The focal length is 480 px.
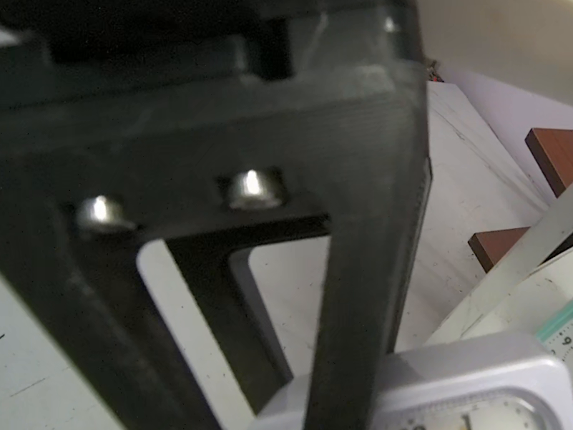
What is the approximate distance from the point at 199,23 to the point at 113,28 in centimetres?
1.0

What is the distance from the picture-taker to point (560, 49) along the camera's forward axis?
83 mm

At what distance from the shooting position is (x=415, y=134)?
0.213 feet

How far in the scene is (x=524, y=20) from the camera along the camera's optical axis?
0.081 meters

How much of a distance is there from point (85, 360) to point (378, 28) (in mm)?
61

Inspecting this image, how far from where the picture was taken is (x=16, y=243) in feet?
0.260

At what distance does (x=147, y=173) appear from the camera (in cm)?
7.4

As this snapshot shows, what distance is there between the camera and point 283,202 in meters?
0.072

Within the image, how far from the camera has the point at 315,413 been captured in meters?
0.073

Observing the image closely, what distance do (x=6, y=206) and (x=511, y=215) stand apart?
0.612 m

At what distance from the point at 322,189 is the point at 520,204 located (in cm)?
63.3

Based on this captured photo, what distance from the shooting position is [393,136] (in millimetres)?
64

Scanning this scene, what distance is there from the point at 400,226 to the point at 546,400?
0.039m

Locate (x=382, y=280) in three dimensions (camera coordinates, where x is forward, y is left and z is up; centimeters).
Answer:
(6.8, -1.4, -0.9)

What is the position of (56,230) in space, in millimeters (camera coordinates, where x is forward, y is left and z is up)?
(78, 29, -2)

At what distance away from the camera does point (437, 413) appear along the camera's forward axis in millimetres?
79

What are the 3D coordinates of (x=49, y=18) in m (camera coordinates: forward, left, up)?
(0.070, 0.026, 0.021)
